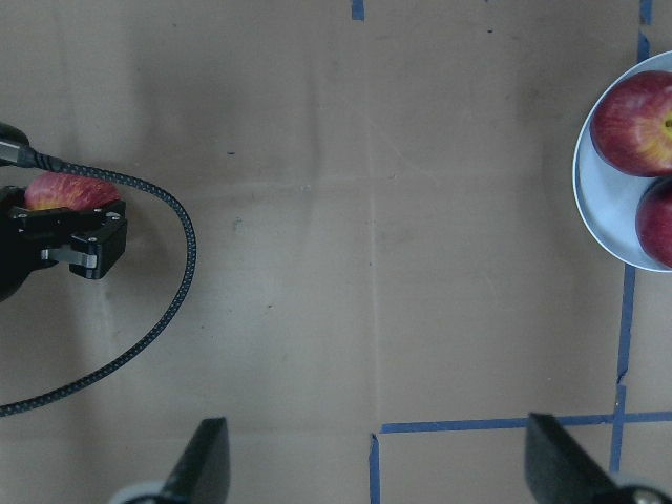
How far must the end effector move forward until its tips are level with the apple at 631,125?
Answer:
It's 19.7cm.
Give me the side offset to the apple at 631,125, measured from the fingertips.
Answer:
From here, 19.7cm right.
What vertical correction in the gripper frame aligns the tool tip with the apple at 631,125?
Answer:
The gripper should go 13.1cm up.
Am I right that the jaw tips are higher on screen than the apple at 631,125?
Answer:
No.
